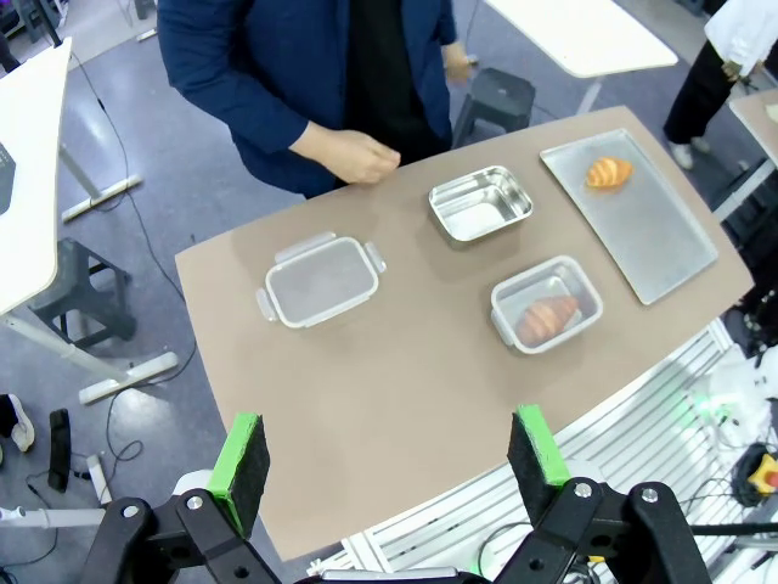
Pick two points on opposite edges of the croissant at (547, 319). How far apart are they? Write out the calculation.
Actual size ≈ 6.8 cm
Edges: (536, 301), (557, 334)
Size in pixels = √((557 − 536)² + (334 − 301)²) = 39 px
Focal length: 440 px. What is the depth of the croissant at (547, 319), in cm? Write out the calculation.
Depth = focal length × actual size ÷ size in pixels = 440 × 6.8 ÷ 39 = 76.7 cm
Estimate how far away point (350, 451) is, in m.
0.673
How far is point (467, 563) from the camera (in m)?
0.715
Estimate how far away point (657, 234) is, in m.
0.857
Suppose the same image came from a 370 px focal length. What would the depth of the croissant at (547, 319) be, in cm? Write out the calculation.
Depth = focal length × actual size ÷ size in pixels = 370 × 6.8 ÷ 39 = 64.5 cm
